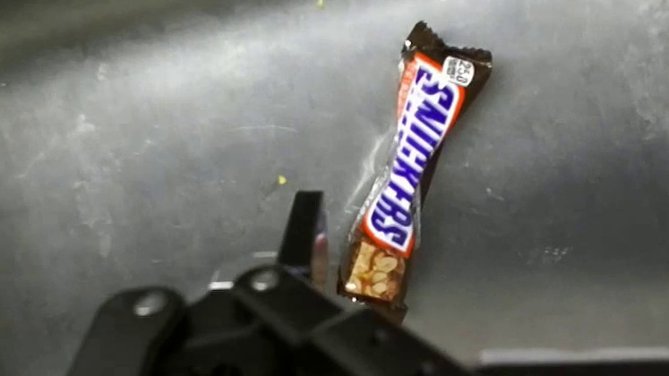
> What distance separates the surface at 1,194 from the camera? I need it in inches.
about 12.5 inches
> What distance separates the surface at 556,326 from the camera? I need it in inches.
about 11.7 inches
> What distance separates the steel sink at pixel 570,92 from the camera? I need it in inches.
about 10.8 inches
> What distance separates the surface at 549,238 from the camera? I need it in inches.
about 11.4 inches
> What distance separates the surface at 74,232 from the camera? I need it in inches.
about 12.5 inches
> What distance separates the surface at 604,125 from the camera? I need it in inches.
about 10.9 inches
